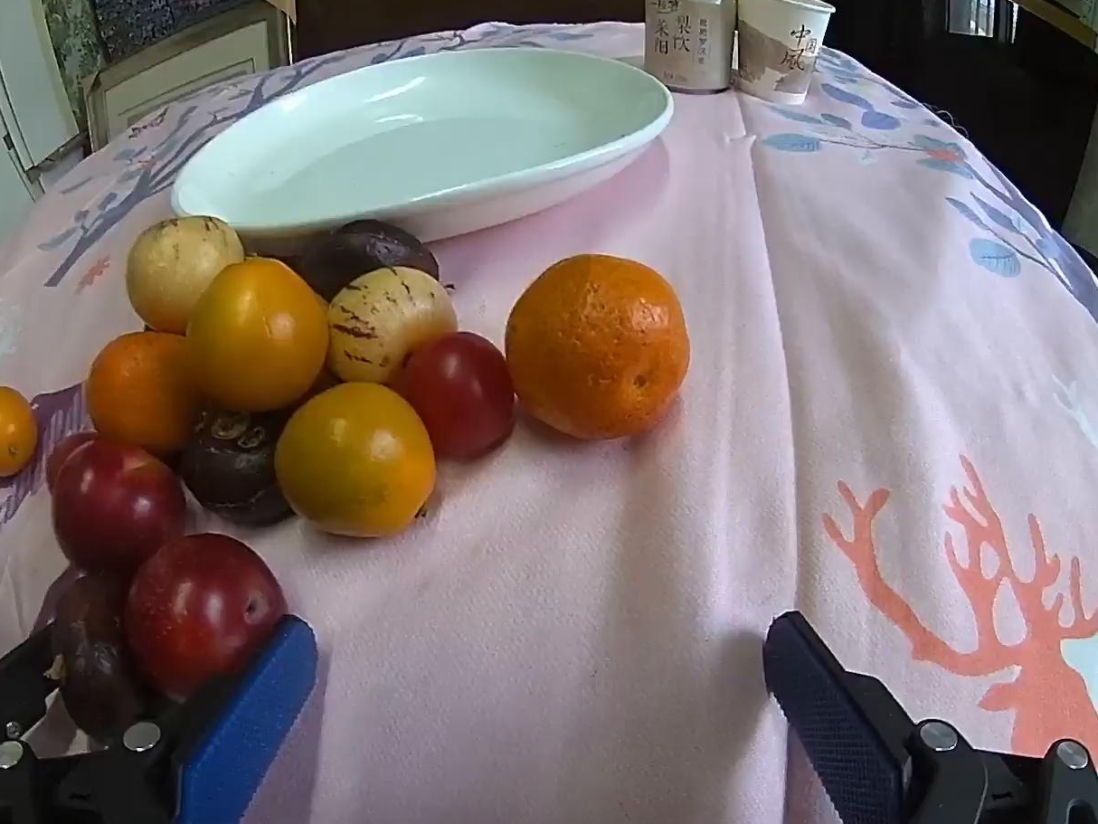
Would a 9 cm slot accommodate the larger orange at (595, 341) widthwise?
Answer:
Yes.
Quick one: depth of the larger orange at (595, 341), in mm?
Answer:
124 mm.
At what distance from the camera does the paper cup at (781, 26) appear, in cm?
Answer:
25.9 cm.
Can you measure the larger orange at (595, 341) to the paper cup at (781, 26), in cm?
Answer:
32.9 cm.
